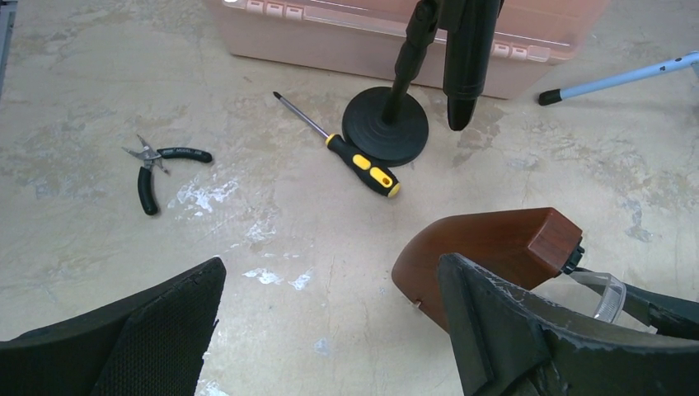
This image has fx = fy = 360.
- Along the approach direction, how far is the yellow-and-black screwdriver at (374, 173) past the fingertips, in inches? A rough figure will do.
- 8 in.
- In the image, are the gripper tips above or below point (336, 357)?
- Above.
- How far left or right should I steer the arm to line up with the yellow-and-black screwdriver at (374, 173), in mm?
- Right: 30 mm.
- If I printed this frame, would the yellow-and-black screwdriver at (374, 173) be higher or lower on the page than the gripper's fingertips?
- Higher.
